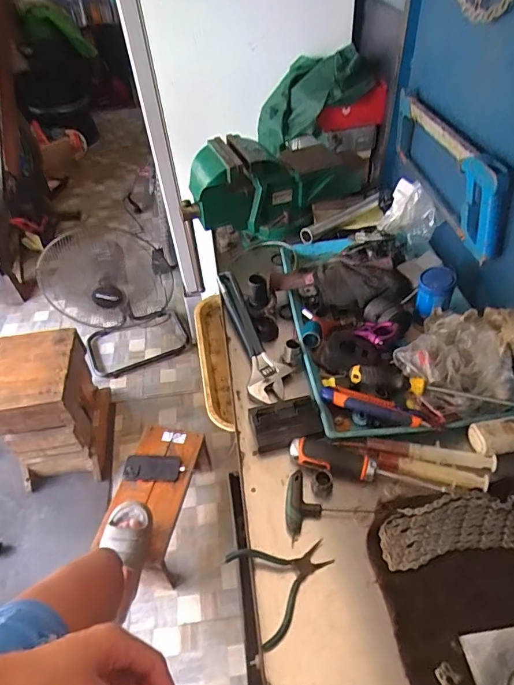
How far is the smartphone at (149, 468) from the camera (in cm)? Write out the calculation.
Edge pixels: (123, 466), (183, 467)
Actual size parallel to the image plane ≈ 18.0 cm
Size in pixels = √((183 - 123)² + (467 - 466)²) = 60 px
Focal length ≈ 450 px
Distance from the camera = focal length × actual size / size in pixels = 450 × 18.0 / 60 = 135.0 cm
